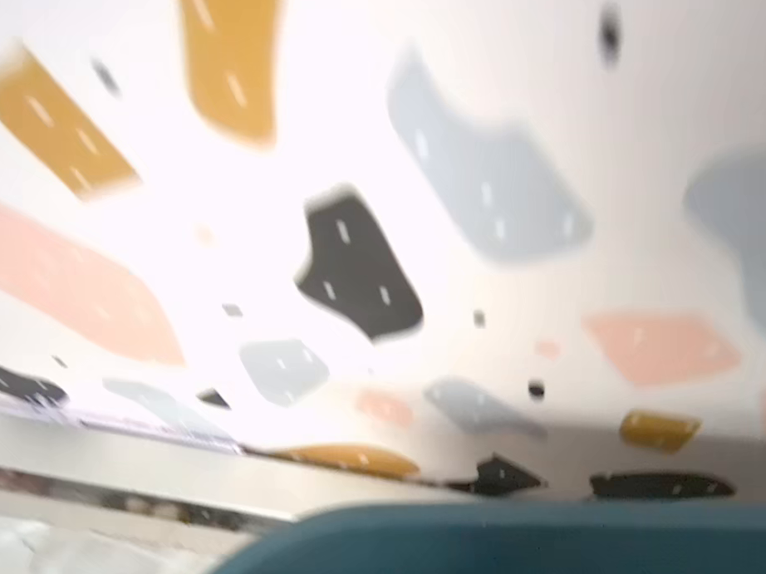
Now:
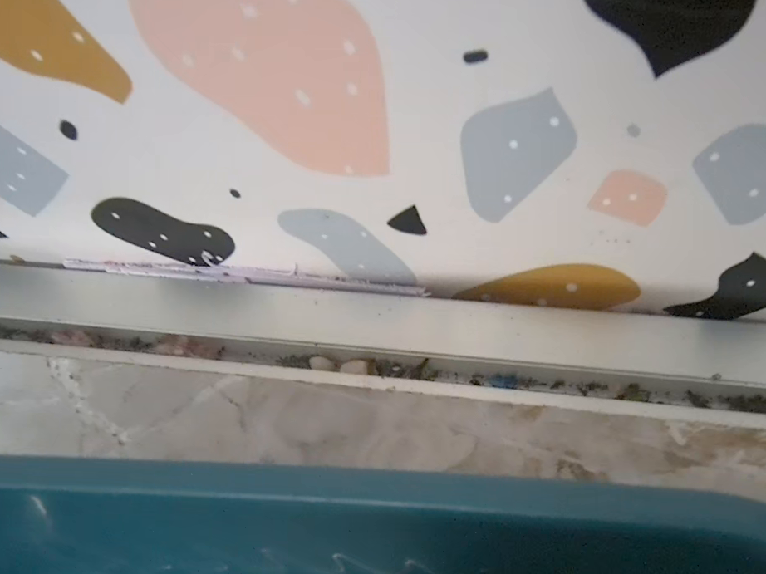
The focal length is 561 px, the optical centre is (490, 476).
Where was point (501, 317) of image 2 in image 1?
[311, 476]
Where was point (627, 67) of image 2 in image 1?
[350, 336]
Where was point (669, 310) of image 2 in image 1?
[448, 485]
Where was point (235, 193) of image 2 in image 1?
[59, 360]
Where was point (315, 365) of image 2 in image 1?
[130, 507]
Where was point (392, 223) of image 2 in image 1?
[199, 397]
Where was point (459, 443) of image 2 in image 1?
out of view
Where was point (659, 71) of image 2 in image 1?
[374, 341]
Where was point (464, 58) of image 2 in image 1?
[225, 310]
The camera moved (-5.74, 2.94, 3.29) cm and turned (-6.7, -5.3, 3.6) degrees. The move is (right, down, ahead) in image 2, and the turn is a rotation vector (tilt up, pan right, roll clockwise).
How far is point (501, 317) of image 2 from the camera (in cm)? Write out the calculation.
In image 1: (311, 476)
Lens distortion: small, but non-square pixels can throw off triangulation
Estimated depth ≈ 19.2 cm
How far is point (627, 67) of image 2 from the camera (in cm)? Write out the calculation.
In image 1: (350, 336)
Lens distortion: small, but non-square pixels can throw off triangulation
Estimated depth ≈ 12.1 cm
